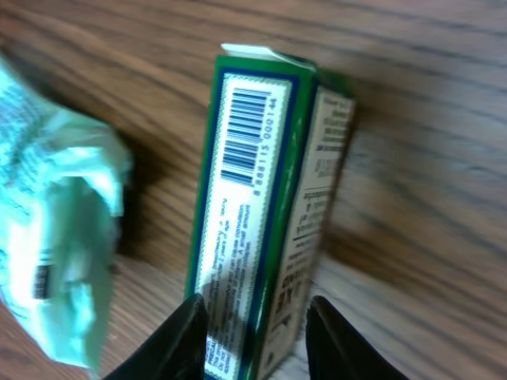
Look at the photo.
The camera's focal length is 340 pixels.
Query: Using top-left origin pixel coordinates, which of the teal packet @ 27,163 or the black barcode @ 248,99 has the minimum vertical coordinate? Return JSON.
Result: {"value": "the black barcode"}
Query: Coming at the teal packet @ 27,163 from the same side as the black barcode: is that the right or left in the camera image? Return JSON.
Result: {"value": "right"}
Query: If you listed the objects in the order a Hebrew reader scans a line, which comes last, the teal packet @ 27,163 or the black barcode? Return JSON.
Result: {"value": "the teal packet"}
